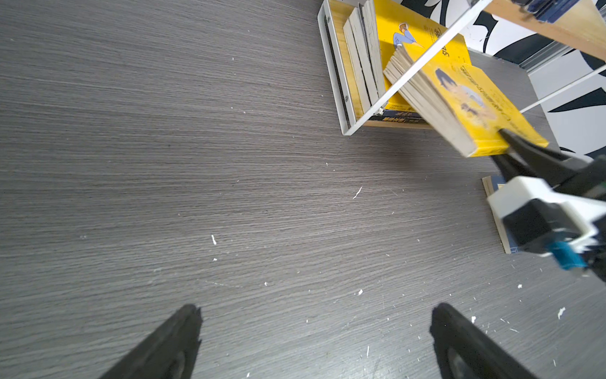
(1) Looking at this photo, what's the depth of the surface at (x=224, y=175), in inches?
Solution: 10.6
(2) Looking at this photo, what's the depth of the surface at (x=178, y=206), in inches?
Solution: 9.7
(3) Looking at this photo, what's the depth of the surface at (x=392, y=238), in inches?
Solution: 13.0
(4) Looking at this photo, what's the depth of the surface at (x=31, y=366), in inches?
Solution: 7.3
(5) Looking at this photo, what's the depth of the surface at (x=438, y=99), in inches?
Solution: 9.5
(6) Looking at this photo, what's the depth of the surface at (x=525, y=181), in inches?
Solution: 6.9
